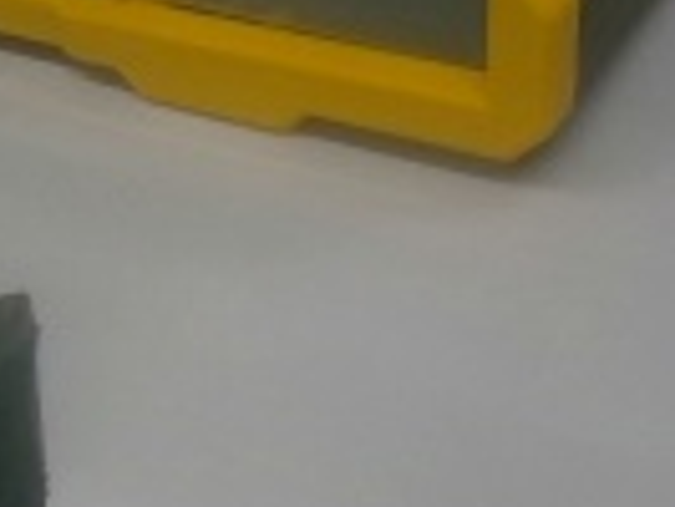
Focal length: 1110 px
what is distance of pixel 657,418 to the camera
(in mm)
Roughly 217 mm from the viewpoint.

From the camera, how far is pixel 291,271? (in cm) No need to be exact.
Somewhere near 26 cm.

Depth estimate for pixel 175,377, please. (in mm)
I'd say 237 mm.

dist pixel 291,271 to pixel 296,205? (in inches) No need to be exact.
roughly 1 in

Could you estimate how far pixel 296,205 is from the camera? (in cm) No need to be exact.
Maybe 28 cm.

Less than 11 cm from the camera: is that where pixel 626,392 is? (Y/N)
N

